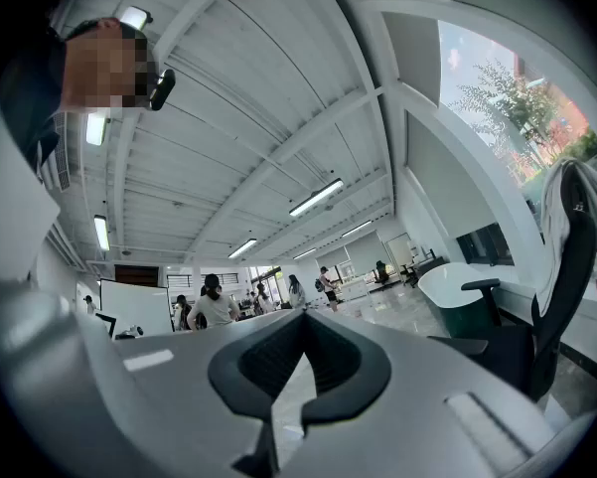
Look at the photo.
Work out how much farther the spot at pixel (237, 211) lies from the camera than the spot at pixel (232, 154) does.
1.04 metres
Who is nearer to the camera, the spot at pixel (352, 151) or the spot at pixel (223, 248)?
the spot at pixel (352, 151)
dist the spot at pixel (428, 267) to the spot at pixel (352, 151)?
2.33 metres
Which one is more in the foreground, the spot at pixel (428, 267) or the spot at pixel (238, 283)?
the spot at pixel (428, 267)
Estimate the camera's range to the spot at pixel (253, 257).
4.22 metres
